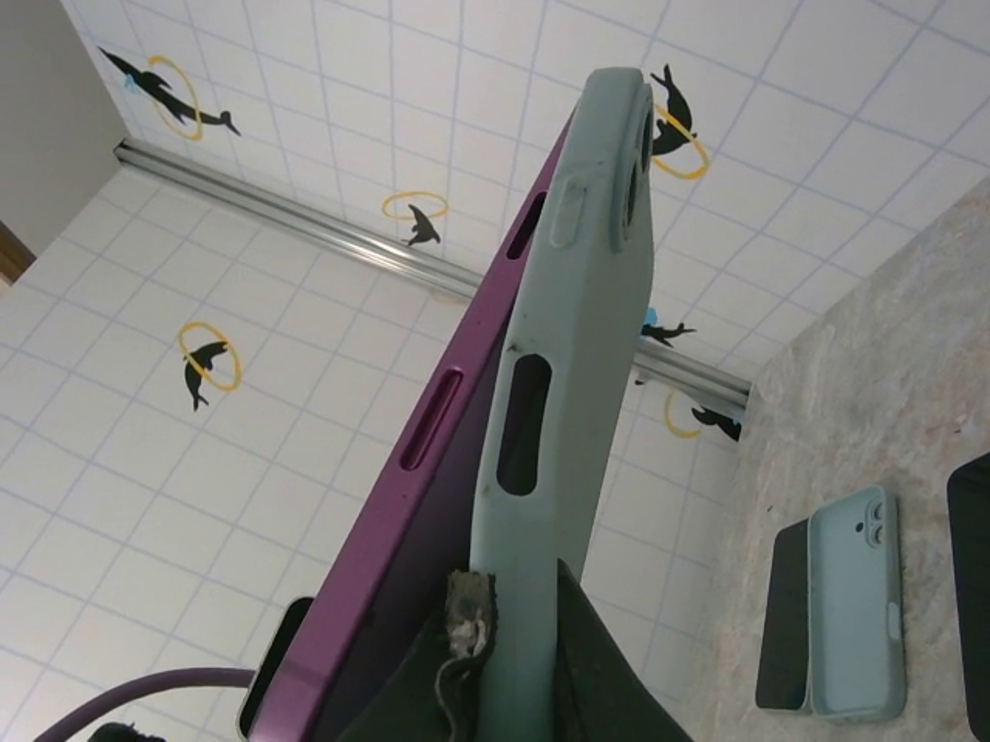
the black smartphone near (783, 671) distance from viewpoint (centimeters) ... 44.5
